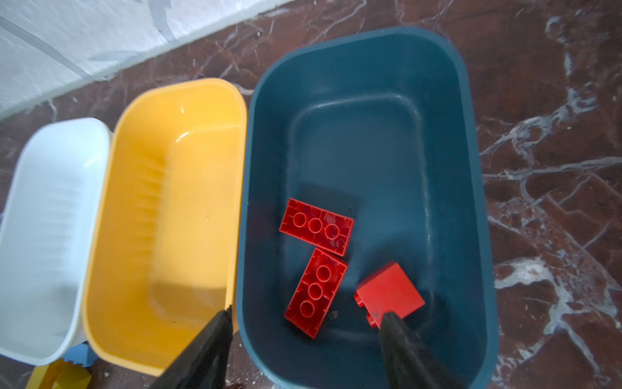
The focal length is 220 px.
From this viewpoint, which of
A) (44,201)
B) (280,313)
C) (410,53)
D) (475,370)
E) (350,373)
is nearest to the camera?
(475,370)

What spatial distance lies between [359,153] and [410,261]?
0.10 meters

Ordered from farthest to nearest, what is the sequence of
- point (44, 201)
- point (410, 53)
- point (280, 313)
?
point (44, 201) → point (280, 313) → point (410, 53)

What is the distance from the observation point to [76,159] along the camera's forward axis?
1.054ft

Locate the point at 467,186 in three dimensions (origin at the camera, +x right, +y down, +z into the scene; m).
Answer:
(0.105, -0.006, 0.139)

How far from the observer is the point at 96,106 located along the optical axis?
14.34 inches

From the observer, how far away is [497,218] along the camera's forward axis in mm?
184

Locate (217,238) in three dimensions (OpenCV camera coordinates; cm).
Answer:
(-9.7, 4.6, 25.2)

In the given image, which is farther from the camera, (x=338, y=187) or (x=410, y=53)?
(x=338, y=187)

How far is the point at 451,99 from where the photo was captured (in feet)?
0.52

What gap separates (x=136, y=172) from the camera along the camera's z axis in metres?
0.25

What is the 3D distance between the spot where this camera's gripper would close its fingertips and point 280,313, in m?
0.12

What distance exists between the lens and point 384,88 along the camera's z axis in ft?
0.70

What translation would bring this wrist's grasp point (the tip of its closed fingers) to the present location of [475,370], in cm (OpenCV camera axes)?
(9.7, 4.0, 2.7)

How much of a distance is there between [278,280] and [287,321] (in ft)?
0.11

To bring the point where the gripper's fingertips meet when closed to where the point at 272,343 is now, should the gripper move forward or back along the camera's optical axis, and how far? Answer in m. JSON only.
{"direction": "forward", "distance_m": 0.077}

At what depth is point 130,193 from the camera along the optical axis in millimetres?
248

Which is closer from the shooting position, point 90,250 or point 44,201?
point 90,250

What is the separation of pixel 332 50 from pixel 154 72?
30.3cm

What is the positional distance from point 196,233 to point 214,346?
209mm

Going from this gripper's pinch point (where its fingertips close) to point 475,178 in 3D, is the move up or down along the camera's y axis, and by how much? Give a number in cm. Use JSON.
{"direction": "up", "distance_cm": 6.0}

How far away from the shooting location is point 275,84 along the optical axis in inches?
7.93

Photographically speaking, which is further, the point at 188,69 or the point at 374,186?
the point at 188,69

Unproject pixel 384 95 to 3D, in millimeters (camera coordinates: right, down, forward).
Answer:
(81, -93, 219)

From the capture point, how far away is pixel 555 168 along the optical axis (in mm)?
179

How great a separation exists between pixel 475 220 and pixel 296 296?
14.7 centimetres

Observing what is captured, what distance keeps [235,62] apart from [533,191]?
0.34 meters
